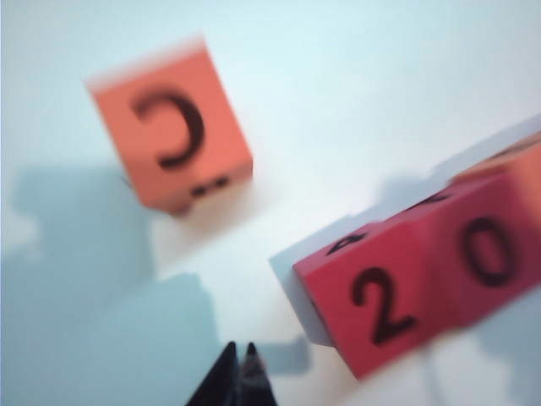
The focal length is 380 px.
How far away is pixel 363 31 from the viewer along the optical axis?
0.203 meters

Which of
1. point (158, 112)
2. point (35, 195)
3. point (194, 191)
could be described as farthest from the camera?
point (35, 195)

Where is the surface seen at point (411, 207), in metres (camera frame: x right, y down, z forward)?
(0.071, 0.002, 0.203)

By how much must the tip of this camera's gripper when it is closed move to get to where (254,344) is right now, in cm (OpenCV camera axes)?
(-0.3, 3.5, 10.3)

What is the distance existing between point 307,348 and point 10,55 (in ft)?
0.690

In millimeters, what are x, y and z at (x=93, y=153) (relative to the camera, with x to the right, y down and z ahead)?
(-93, -25, 194)

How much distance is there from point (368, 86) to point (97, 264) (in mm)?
168

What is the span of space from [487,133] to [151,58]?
0.181m

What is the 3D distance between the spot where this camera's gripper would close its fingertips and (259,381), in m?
0.015

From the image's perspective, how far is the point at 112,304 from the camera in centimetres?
19.6

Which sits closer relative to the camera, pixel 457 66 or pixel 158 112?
pixel 158 112

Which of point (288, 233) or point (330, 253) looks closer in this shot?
point (330, 253)

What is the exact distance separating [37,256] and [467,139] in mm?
232

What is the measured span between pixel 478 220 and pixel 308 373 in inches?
4.53

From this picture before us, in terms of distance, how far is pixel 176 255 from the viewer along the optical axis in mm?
198

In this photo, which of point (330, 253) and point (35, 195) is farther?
point (35, 195)

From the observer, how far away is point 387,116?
20.5cm

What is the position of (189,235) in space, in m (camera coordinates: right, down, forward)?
(-0.046, 0.016, 0.199)

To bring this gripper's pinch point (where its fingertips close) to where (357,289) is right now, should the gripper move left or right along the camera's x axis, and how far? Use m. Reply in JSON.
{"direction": "right", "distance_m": 0.041}

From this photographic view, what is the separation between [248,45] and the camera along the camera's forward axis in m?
0.198

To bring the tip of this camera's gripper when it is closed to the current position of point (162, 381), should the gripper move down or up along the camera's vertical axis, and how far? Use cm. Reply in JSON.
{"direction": "down", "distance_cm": 5.3}

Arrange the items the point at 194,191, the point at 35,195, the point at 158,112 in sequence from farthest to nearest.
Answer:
the point at 35,195
the point at 194,191
the point at 158,112

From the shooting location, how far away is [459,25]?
0.678ft

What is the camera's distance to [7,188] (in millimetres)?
191

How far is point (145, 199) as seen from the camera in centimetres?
14.7

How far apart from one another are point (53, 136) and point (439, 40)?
0.205 m

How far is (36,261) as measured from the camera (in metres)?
0.193
